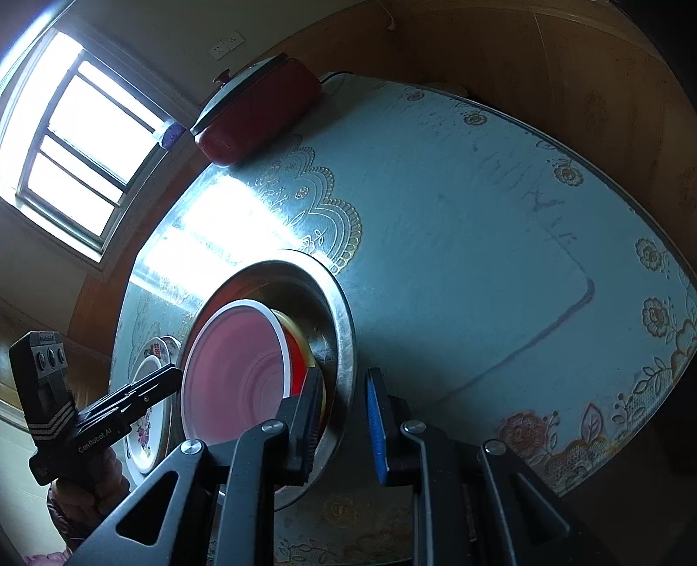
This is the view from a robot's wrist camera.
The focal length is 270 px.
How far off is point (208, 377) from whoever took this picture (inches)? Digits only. 6.2
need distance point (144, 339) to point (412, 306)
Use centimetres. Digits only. 51.3
